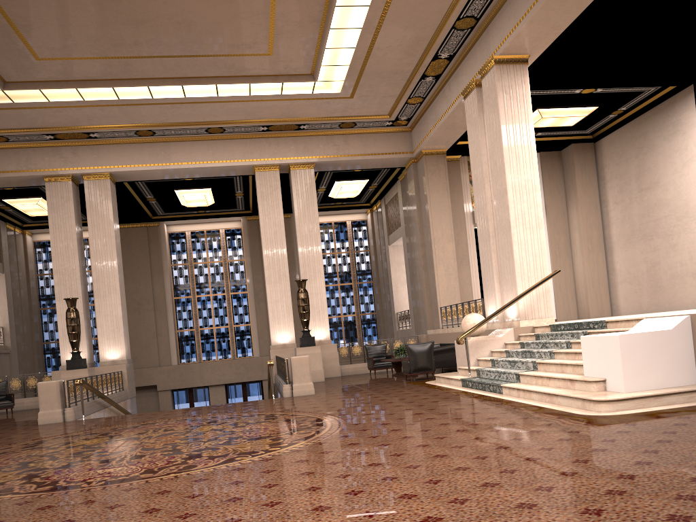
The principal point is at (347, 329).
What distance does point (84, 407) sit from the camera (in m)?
12.3

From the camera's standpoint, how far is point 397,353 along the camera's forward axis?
14960mm

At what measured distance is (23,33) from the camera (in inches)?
448

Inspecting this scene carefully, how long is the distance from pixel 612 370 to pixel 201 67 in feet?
36.3

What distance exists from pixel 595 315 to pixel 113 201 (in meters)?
14.6

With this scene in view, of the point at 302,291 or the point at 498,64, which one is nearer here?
the point at 498,64

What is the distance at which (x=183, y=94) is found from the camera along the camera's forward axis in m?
14.5

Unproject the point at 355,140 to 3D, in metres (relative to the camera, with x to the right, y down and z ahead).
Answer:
(0.21, -5.63, 17.82)

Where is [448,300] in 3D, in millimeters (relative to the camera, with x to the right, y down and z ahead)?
(2938, -869, 17547)

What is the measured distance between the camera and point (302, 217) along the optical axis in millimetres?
17671

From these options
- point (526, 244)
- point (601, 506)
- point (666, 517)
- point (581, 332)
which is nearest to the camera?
point (666, 517)

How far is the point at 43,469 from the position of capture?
20.9 feet

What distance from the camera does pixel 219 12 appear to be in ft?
37.1

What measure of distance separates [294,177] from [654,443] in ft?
47.7

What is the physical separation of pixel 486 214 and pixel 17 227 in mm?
17827

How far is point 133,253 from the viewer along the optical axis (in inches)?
919

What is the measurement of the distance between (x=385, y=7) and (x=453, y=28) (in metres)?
1.71

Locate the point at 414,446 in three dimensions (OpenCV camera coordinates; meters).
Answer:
(0.62, 1.09, 5.59)

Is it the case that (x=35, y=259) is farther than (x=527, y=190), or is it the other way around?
(x=35, y=259)

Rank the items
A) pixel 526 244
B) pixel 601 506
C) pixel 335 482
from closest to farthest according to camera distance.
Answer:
pixel 601 506, pixel 335 482, pixel 526 244

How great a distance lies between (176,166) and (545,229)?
11.4 metres

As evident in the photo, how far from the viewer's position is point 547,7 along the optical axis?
1018 cm
